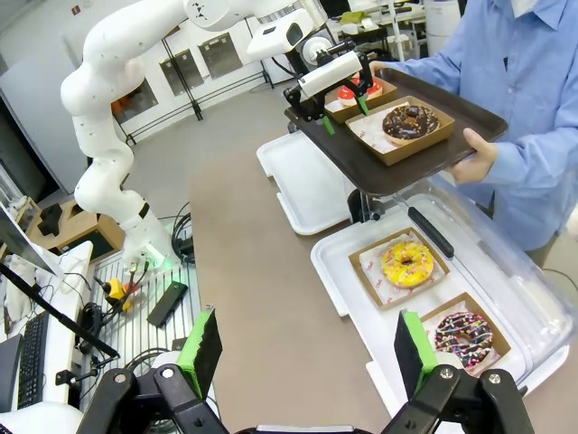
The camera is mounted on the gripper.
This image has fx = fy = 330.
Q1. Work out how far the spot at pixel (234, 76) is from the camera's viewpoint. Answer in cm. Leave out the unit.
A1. 395.3

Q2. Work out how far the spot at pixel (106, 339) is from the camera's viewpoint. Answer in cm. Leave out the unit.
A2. 86.5

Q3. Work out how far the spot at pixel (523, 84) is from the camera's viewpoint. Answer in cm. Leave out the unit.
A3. 47.0

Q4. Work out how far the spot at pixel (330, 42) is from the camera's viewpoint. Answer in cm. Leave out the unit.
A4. 36.8

